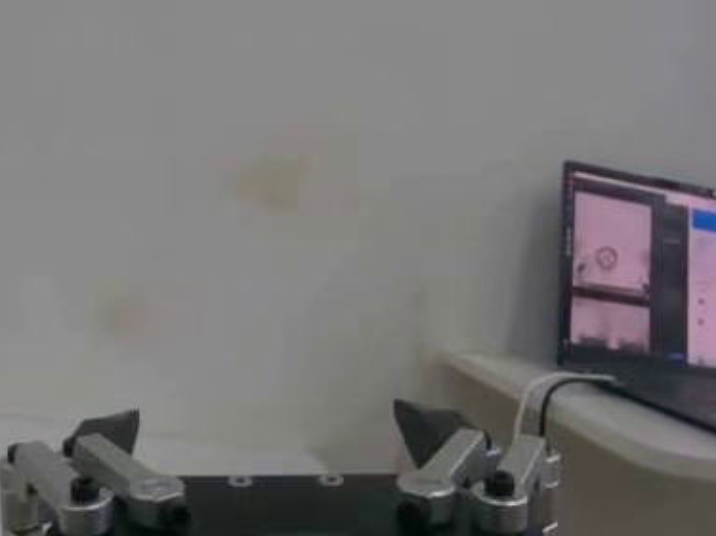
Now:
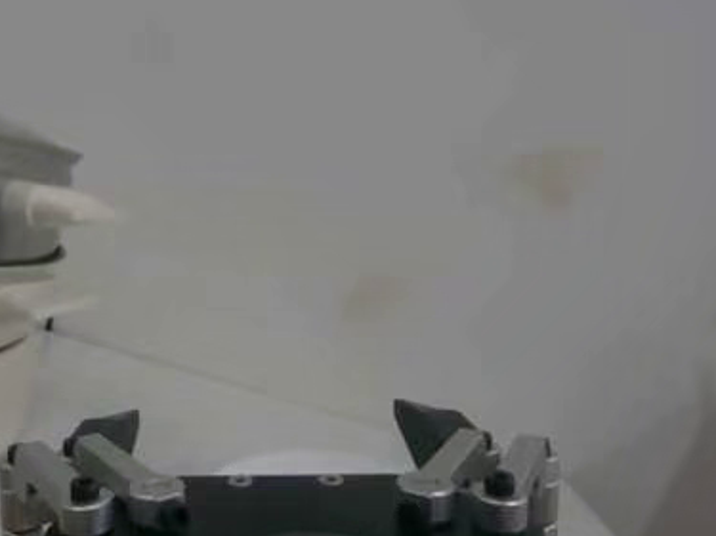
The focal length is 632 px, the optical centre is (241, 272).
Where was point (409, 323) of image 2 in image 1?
[160, 333]
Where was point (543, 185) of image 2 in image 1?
[265, 195]
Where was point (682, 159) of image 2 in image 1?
[376, 164]
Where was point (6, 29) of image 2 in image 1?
out of view
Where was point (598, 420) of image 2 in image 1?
[336, 398]
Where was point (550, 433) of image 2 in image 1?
[298, 416]
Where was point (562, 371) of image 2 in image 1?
[301, 359]
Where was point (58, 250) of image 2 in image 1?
out of view
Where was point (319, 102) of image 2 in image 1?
[50, 128]
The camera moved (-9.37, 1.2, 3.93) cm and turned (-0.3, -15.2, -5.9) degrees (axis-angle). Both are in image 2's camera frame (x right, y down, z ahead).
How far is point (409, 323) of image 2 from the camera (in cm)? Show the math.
Match in image 1: (160, 333)
Lens distortion: small
With the camera's turn undone = (160, 333) rotated by (0.3, 15.2, 5.9) degrees = (323, 330)
Shift in x = 323 - 409 = -86 px
Pixels from centre = 323 - 241 = 82 px
Depth = (focal length * move right - pixels from centre * move ahead) / shift = (632 * (-9.37) - 82 * 3.93) / (-86) = (-5921.84 - 322.26) / (-86) = -6244.1 / (-86) = 72.6 cm
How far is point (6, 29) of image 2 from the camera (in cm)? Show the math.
Match in image 1: out of view, so can't triangulate
Depth ≈ 75.9 cm
